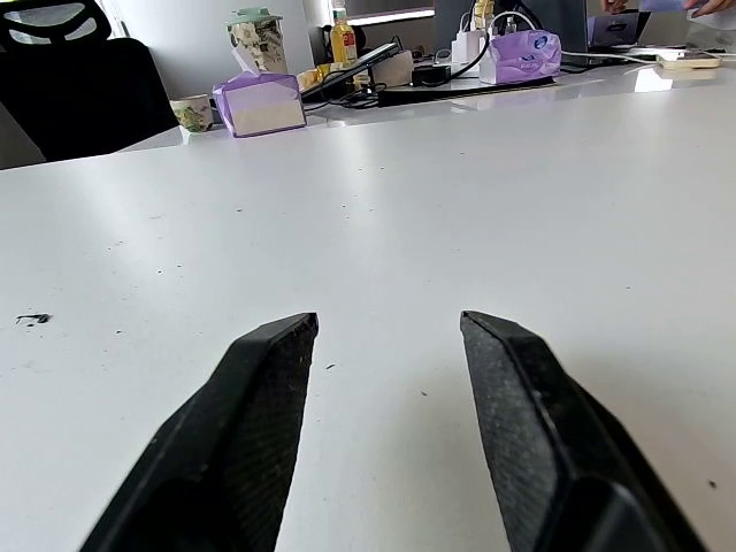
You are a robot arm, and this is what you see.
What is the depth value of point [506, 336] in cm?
7.3cm.
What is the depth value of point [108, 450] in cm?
11.4cm.
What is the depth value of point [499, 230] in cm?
20.3cm.
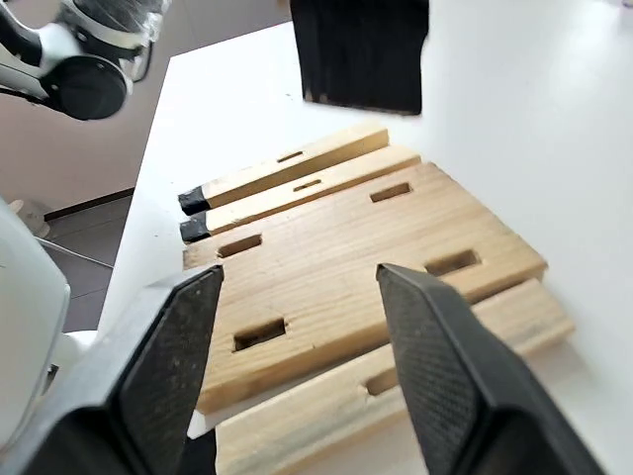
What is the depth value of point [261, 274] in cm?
21.3cm.
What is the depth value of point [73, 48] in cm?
25.7cm.
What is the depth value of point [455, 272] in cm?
19.0cm.
